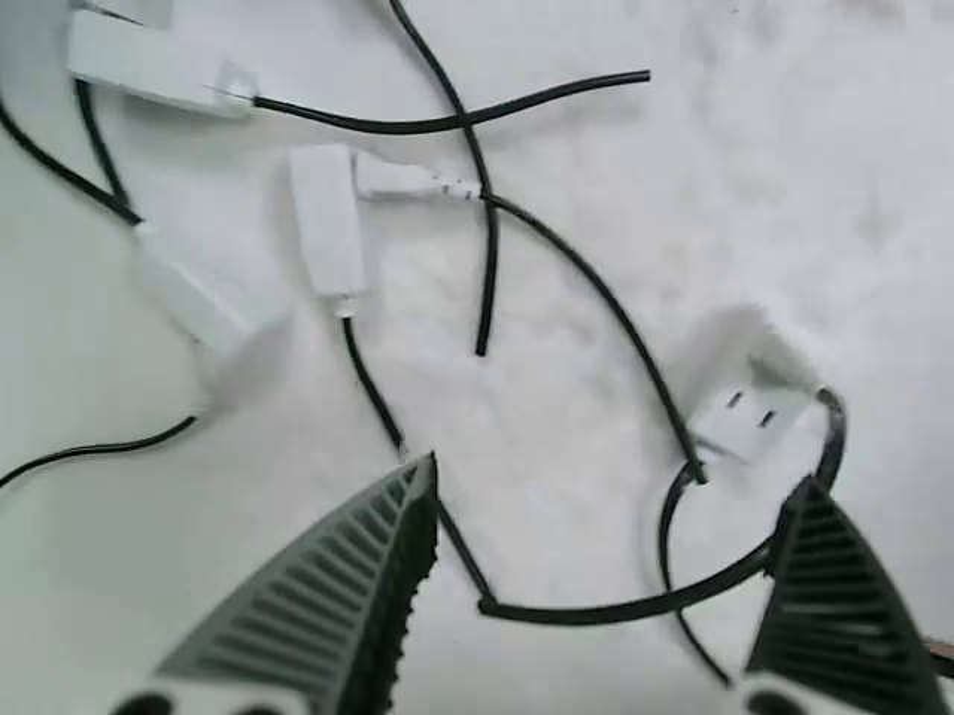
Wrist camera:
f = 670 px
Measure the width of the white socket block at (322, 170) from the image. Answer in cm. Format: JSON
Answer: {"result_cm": 2.3}
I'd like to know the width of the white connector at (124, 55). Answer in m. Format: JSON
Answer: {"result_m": 0.024}
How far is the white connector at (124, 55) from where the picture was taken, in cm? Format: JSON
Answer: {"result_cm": 23.3}
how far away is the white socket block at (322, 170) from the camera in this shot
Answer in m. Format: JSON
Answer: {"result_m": 0.243}
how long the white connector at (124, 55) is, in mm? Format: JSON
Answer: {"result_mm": 64}
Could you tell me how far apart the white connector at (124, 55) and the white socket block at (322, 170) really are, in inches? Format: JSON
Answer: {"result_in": 3.0}
